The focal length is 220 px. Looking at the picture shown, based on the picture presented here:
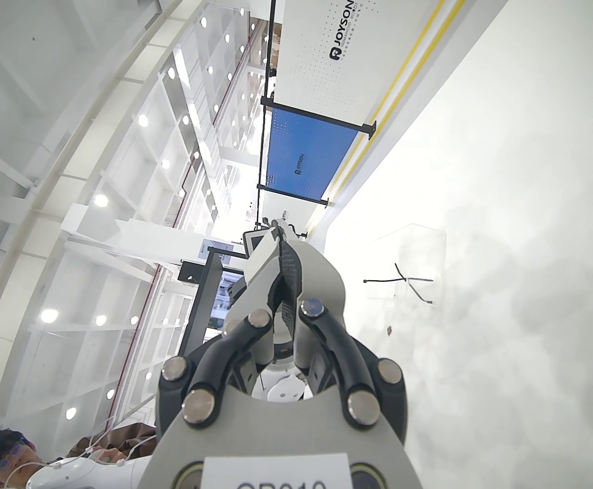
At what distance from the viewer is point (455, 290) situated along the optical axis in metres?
0.233

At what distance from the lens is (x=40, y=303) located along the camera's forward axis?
235.3 cm

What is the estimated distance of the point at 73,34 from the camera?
87.02 inches

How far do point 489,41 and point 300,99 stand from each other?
6.385 feet

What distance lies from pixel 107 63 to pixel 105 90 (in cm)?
42.4

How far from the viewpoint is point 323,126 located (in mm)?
2034

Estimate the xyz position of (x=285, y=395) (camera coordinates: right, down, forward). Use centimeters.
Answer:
(-0.4, 19.1, 29.2)

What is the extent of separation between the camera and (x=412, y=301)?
300 mm

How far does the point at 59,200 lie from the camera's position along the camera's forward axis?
238.8 cm

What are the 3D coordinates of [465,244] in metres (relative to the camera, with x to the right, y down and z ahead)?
(0.189, -0.003, 0.232)

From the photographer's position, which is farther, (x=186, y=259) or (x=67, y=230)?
(x=186, y=259)

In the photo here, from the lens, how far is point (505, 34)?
0.672ft

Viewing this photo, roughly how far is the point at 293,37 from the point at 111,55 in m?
2.998

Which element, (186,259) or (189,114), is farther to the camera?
(189,114)

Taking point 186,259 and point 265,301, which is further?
point 186,259

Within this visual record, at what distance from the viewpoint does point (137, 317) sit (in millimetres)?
4279

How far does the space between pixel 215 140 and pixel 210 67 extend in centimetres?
145.6
